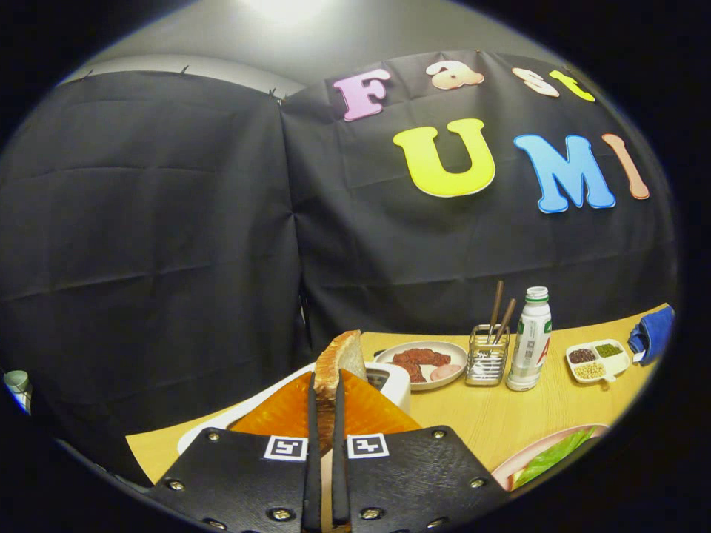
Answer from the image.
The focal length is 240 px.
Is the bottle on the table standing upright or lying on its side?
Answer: The bottle is standing upright.
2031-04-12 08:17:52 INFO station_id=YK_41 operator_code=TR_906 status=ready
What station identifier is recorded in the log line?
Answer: The station identifier is YK_41.
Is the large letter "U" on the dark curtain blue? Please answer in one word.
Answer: No
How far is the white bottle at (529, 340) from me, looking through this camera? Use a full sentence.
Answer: Looking through the camera, the white bottle at (529, 340) is about 28.4 cm away.
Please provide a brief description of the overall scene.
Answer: A gripper with orange fingers and black plates holds a slice of bread above a light wooden table. The table bears plates of food, a bottle, a wire holder with utensils and a divided dish. Behind it hangs a black curtain decorated with colourful letters.
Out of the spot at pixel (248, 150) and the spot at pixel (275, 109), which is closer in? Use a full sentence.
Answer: Looking at the spot at pixel (248, 150) and the spot at pixel (275, 109), the camera sits closer to the spot at pixel (248, 150).
